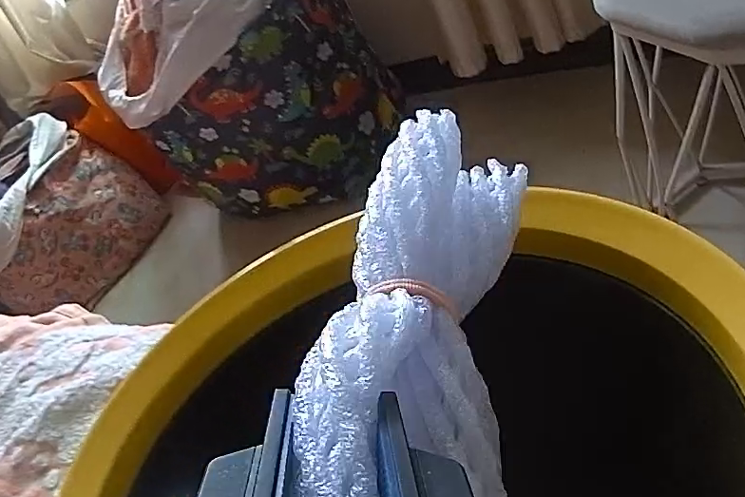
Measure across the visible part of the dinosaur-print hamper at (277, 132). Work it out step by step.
Real size ≈ 49.9 cm
Opposite edges: (219, 208), (357, 28)
Size in pixels = √((357 − 219)² + (208 − 28)²) = 227 px
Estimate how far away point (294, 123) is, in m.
1.09
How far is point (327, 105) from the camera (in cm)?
110.3
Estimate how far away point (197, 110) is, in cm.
107.1
